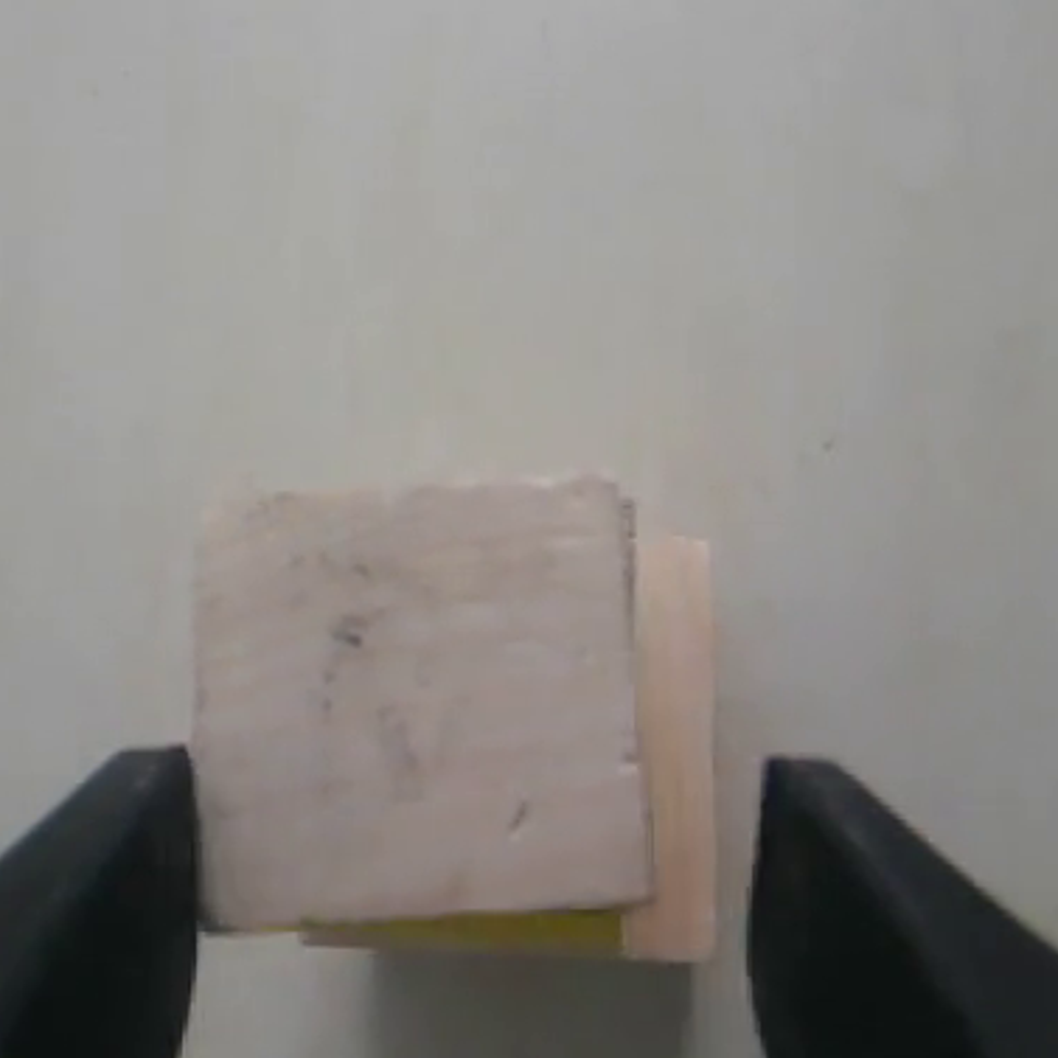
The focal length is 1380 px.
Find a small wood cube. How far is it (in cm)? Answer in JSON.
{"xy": [413, 660], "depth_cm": 12.8}
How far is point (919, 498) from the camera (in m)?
0.36
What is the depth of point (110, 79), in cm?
41.5
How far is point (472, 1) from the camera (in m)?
0.41
